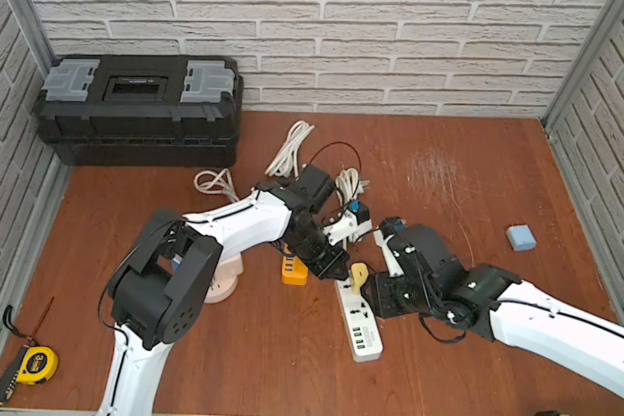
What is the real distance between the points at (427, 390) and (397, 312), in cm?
19.4
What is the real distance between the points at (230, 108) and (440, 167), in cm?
49.2
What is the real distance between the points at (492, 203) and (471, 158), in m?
0.133
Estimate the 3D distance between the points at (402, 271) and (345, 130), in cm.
59.1
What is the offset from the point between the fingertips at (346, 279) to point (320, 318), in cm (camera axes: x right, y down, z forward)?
-4.9, 6.9, -0.9
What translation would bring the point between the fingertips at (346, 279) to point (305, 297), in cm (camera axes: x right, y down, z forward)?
-7.5, 3.8, 1.7
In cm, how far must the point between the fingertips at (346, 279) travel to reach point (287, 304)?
11.9
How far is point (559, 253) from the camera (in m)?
1.002
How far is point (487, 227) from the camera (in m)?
1.046
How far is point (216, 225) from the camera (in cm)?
59.6
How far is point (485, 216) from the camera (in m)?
1.058
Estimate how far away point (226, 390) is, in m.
0.837
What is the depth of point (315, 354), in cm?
87.5
